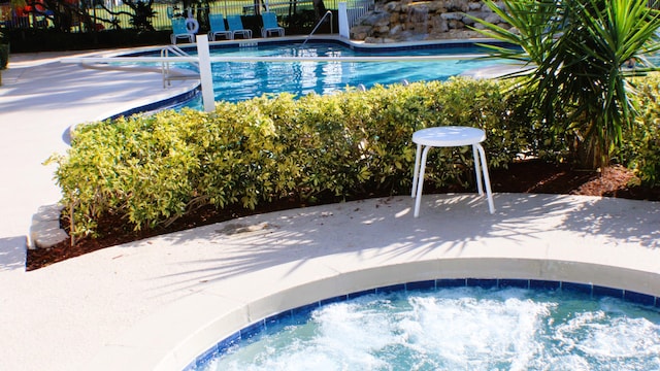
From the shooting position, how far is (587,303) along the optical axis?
4.14 m

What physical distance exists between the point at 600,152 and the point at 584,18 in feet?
3.70

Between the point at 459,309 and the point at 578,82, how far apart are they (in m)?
2.31

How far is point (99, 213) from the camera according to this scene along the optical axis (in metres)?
5.10

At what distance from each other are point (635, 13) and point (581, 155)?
128 cm

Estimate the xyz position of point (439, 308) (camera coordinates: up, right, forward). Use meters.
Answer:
(-0.74, 0.66, 4.15)

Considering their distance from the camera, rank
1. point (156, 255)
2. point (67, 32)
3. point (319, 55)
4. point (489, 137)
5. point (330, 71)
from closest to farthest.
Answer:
point (156, 255), point (489, 137), point (330, 71), point (319, 55), point (67, 32)

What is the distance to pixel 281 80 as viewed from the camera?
15484 millimetres

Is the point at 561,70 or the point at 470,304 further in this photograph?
the point at 561,70

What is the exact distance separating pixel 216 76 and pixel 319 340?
13.5 metres

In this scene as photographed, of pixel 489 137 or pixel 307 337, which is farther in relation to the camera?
pixel 489 137

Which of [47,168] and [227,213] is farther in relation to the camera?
[47,168]

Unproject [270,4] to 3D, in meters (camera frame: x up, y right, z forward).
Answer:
(7.34, -2.40, 28.00)

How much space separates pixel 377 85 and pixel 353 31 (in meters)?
16.1

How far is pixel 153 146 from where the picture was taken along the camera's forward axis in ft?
17.2

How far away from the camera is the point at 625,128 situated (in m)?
5.42

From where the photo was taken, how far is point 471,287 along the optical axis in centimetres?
434

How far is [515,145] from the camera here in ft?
19.3

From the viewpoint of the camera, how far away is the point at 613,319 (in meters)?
4.00

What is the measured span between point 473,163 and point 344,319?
7.34 feet

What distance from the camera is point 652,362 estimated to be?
3.56 m

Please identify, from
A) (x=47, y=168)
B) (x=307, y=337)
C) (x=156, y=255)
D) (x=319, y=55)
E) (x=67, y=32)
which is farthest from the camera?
(x=67, y=32)

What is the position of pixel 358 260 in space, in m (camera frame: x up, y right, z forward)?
(-0.48, 0.18, 4.41)
